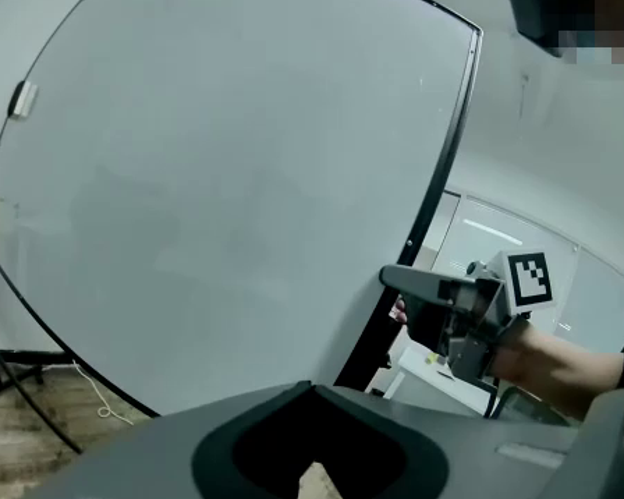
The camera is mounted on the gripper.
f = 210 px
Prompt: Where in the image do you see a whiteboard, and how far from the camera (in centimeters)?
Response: <229, 165>, 28 centimetres

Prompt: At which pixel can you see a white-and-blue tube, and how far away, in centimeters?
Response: no white-and-blue tube in this image

